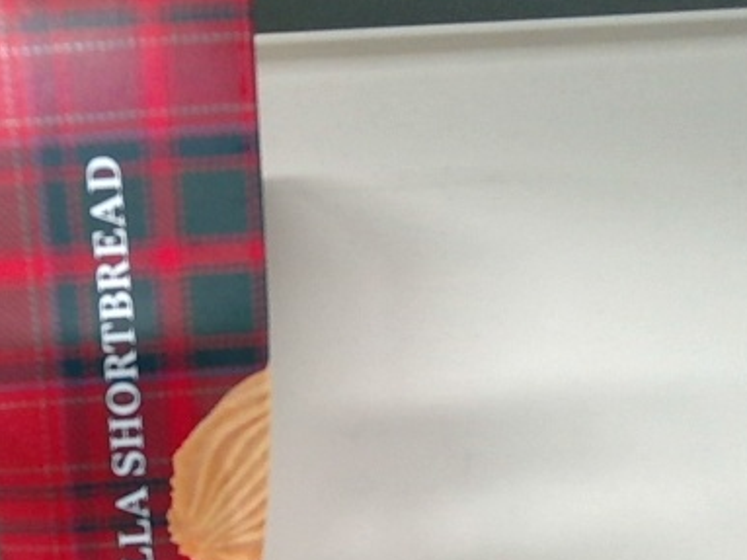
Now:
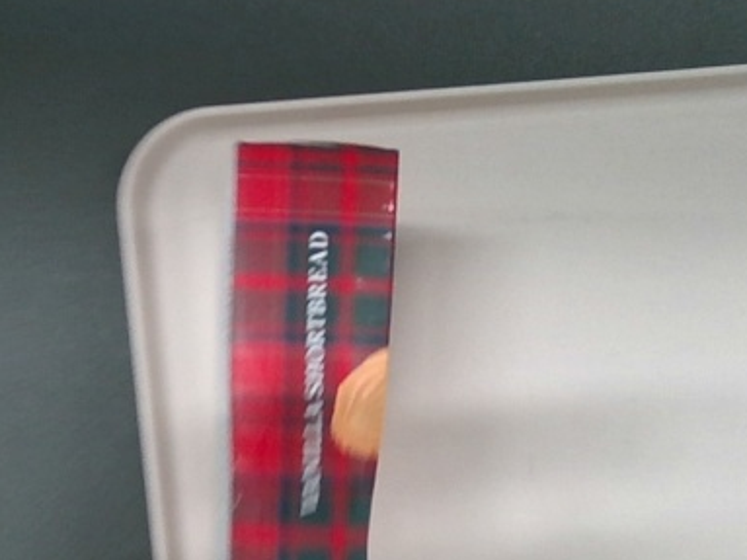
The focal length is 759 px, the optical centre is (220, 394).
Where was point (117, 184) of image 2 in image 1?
out of view
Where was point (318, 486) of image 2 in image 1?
moved
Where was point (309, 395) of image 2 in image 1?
moved
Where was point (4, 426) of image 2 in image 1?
out of view
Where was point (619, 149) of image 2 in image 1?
[559, 104]
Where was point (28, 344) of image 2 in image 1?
out of view
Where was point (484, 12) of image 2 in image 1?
out of view
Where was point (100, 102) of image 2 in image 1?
out of view
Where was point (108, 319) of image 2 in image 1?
out of view
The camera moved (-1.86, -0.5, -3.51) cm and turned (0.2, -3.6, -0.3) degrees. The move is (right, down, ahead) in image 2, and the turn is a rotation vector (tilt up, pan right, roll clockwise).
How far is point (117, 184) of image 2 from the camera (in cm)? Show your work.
In image 1: out of view, so can't triangulate
Estimated depth ~ 28.0 cm
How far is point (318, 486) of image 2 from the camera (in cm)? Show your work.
In image 1: it moved, so can't triangulate
Estimated depth ~ 19.6 cm
